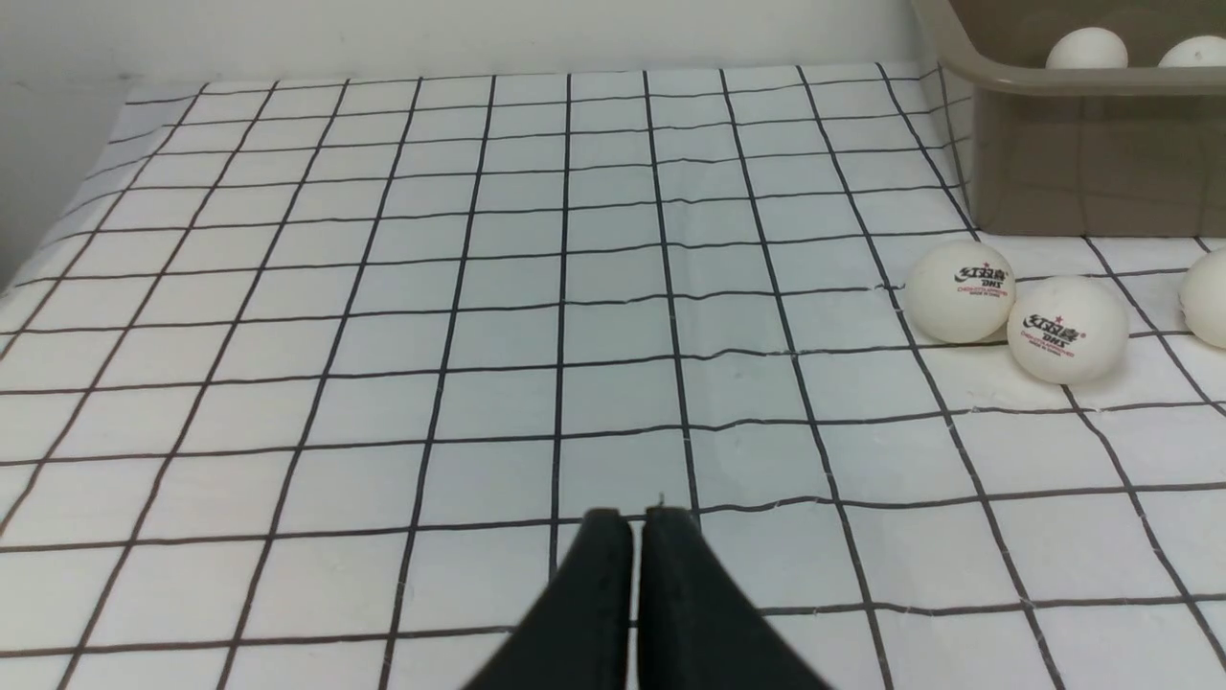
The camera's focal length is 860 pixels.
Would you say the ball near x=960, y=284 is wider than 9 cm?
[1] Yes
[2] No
2
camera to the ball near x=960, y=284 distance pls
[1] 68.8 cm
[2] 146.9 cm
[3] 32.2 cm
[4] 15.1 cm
3
